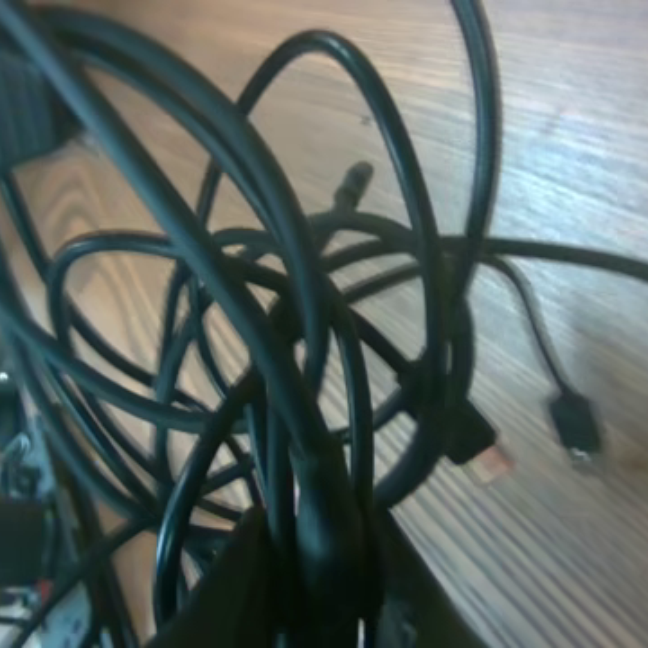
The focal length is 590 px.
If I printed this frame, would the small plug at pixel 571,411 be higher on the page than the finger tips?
yep

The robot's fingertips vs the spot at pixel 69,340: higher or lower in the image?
lower

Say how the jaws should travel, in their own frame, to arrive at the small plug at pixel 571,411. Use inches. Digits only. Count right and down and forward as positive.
+3.3, +1.5, +3.8

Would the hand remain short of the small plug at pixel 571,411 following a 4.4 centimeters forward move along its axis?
yep

